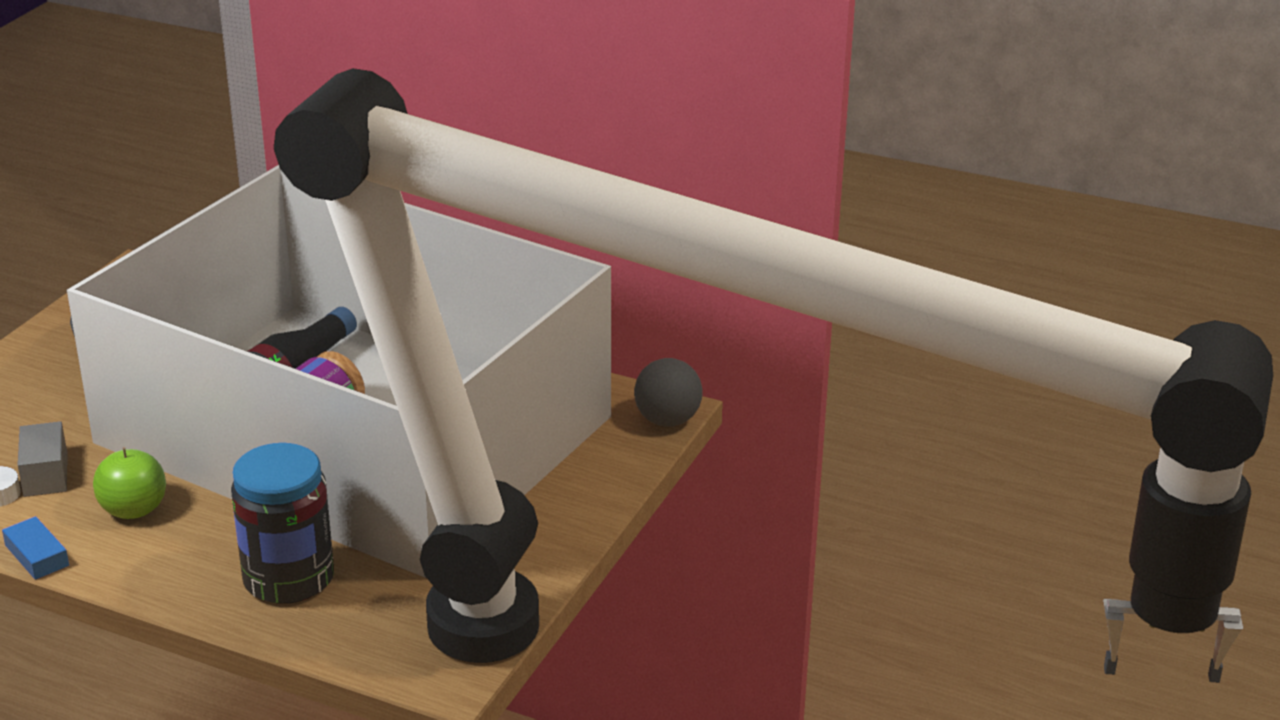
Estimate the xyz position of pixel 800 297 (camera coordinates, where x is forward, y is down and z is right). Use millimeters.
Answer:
(1358, -43, 111)

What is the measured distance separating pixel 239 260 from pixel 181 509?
309 mm

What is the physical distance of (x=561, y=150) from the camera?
225.3cm

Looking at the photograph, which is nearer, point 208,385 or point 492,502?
point 492,502

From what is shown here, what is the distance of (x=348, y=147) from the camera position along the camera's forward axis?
4.622 feet

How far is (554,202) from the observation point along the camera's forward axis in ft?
4.559

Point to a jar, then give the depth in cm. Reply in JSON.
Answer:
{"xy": [282, 523], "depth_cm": 163.7}

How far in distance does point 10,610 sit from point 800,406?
133.9 cm

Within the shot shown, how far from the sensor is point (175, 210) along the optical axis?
13.159 feet

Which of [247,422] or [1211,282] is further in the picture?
[1211,282]

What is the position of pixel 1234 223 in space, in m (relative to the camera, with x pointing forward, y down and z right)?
(4.003, -0.278, 1.210)

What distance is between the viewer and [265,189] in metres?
2.003

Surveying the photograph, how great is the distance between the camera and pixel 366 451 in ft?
5.526

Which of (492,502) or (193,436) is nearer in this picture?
(492,502)

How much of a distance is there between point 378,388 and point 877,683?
1126mm

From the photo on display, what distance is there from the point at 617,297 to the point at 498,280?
41.3cm

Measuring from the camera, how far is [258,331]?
81.13 inches

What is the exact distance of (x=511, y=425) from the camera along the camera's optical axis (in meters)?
1.766
